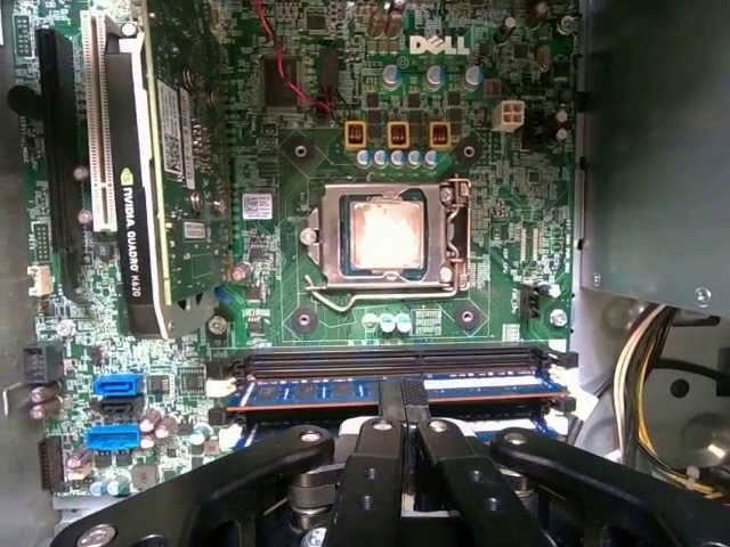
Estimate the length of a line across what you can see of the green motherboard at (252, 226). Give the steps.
Actual size ≈ 24.4 cm
Edge pixels: (27, 226), (572, 226)
Size in pixels = 572 − 27 = 545 px
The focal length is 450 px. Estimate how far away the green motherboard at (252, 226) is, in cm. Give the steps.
Distance from the camera = focal length × actual size / size in pixels = 450 × 24.4 / 545 = 20.1 cm
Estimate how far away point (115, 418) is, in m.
0.20
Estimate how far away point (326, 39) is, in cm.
19.5
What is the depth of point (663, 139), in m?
0.16
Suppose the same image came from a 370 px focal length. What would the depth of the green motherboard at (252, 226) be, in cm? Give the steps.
Distance from the camera = focal length × actual size / size in pixels = 370 × 24.4 / 545 = 16.6 cm
